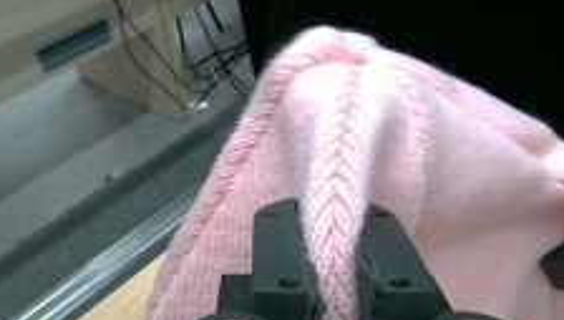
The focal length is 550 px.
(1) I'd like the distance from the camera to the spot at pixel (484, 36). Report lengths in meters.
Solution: 1.17 m
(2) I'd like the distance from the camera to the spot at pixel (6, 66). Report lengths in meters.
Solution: 1.28 m
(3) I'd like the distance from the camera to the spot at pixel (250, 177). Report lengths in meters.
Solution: 0.13 m
